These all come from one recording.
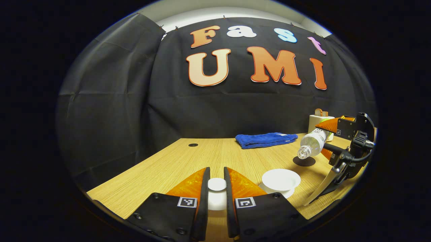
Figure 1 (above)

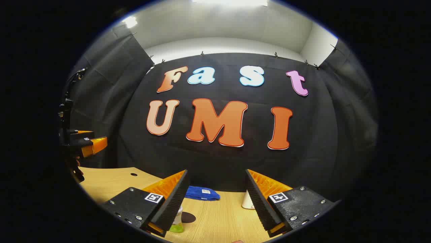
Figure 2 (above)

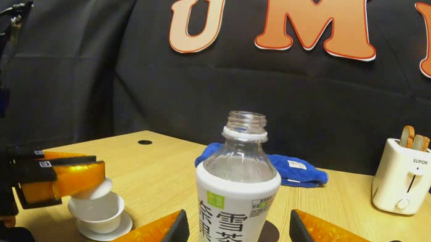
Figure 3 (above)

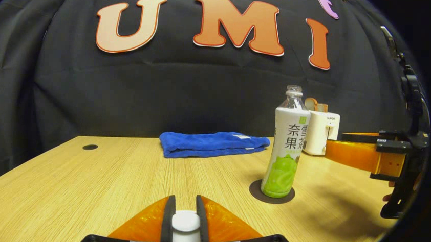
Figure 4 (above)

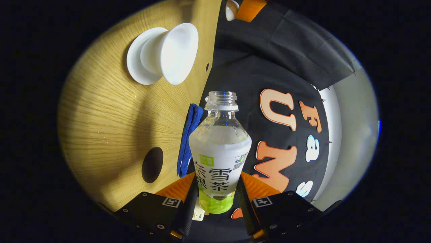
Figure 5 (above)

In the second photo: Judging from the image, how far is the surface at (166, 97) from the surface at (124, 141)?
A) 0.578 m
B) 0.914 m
A)
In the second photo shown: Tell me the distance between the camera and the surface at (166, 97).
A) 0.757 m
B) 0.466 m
A)
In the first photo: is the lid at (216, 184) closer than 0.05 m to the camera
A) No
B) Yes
A)
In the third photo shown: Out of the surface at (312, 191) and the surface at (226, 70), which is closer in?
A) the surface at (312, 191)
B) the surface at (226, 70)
A)
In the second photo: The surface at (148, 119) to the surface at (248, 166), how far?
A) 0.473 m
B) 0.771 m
B)
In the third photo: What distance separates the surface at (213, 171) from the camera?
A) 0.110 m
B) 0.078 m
A)
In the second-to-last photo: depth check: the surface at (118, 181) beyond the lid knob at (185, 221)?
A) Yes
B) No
A)
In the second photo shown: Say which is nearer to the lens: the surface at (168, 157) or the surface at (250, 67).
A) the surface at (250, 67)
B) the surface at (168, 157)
B)
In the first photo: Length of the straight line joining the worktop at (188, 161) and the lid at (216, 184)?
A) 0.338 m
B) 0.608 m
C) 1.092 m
A)
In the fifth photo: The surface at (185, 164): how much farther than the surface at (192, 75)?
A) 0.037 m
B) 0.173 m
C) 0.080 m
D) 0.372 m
C)
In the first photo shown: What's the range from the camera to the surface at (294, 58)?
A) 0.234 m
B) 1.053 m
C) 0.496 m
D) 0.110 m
C)
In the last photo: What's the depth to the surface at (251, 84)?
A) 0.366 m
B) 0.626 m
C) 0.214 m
B)
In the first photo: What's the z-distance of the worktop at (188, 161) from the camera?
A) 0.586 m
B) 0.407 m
B)
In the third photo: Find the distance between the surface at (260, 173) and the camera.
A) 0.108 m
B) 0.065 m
A)
